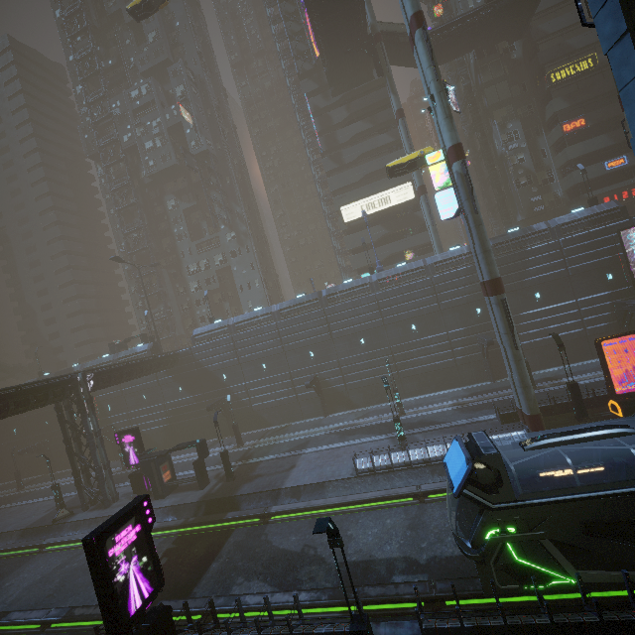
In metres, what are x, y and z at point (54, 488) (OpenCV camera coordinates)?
(-25.07, 16.29, 30.22)

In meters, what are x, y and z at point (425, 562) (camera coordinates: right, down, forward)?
(4.83, 10.98, 14.25)

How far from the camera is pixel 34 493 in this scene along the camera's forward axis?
126 ft

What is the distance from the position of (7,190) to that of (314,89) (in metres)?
65.4

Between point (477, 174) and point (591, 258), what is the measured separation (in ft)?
76.7

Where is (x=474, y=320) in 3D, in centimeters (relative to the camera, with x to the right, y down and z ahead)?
(1618, 36, 3266)

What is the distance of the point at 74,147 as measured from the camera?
70625 millimetres

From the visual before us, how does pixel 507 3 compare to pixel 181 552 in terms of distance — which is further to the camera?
pixel 507 3

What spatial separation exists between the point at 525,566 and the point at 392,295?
1023 inches

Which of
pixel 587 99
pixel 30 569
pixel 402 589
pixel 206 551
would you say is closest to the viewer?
pixel 402 589

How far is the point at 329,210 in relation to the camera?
2251 inches

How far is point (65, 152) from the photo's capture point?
68.1 metres

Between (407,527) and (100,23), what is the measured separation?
88.0 m

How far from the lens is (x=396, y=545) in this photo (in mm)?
15711

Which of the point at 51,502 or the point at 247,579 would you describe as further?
the point at 51,502

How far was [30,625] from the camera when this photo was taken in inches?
669

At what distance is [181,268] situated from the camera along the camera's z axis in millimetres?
56219

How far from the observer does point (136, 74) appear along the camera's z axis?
56.6 m

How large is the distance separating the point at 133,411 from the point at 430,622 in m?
43.5

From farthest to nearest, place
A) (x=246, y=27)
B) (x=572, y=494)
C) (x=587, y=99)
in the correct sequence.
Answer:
(x=246, y=27) > (x=587, y=99) > (x=572, y=494)

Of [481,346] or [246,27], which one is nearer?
[481,346]

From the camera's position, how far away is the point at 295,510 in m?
20.1

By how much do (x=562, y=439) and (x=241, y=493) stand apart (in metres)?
20.7
